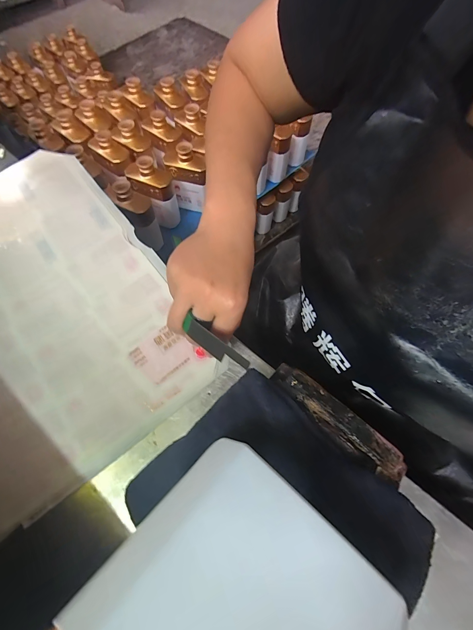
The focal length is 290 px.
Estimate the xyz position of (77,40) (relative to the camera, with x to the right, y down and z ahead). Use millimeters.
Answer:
(-778, -1340, 1431)

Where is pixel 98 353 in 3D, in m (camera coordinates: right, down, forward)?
(-0.147, 0.042, 0.314)

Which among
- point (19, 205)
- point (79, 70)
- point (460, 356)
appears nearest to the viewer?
point (460, 356)

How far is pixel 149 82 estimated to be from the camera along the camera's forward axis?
1535 mm

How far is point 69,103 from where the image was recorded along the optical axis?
1.19 m

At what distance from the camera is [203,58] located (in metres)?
1.65

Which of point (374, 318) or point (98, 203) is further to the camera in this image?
point (98, 203)

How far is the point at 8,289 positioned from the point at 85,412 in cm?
18.0

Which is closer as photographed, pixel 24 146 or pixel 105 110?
pixel 105 110

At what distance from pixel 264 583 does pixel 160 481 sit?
93 mm

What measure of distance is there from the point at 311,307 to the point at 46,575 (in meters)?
0.31

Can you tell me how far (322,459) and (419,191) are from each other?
176mm

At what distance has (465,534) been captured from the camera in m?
0.25

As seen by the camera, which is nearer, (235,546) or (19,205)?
(235,546)

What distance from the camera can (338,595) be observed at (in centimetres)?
12.0

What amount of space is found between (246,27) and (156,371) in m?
0.34

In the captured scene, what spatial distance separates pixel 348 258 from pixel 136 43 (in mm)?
2211

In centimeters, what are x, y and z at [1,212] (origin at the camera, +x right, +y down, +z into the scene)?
(-30.7, -13.4, 38.4)

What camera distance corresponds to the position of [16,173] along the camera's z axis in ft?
1.33

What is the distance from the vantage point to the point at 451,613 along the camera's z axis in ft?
0.77

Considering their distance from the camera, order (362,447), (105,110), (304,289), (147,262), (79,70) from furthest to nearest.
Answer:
1. (79,70)
2. (105,110)
3. (147,262)
4. (304,289)
5. (362,447)

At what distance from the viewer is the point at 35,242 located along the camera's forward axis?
0.36 meters

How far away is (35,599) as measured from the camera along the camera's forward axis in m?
0.22
